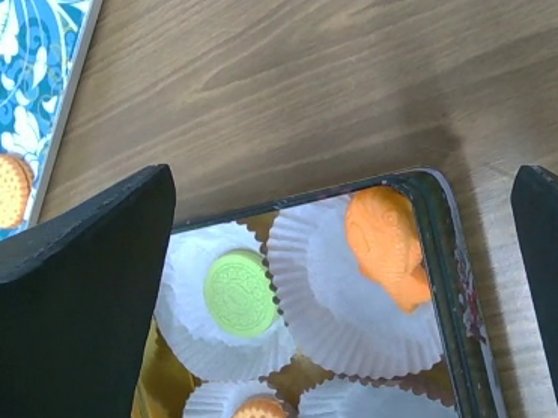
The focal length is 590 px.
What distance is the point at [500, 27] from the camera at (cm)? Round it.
23 centimeters.

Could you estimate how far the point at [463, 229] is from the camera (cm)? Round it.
Depth: 25 centimeters.

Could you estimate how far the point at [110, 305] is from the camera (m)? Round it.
Estimated at 0.12 meters.

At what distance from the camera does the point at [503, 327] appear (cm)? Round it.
I'd estimate 24 centimeters.

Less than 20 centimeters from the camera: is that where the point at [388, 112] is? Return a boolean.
False

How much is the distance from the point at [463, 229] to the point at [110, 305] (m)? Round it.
Estimated: 0.17 meters.

